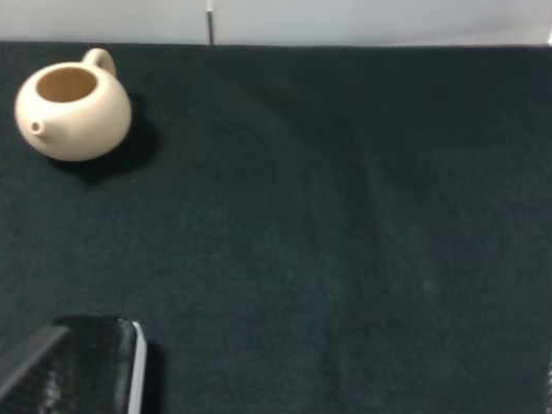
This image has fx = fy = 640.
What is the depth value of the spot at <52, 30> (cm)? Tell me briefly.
Looks like 64.0 centimeters.
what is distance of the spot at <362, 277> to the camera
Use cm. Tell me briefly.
Maybe 45.7 centimeters.
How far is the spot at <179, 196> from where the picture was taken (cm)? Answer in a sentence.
It's roughly 50.4 centimeters from the lens.
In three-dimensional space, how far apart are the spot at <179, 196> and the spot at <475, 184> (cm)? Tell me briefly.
Looks like 24.1 centimeters.
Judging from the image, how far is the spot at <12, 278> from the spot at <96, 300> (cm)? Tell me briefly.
Close to 6.2 centimeters.
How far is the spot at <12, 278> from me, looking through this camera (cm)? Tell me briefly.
Approximately 44.9 centimeters.
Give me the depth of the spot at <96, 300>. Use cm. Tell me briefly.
Roughly 43.9 centimeters from the viewpoint.
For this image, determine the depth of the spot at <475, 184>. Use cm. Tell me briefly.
Roughly 52.2 centimeters.
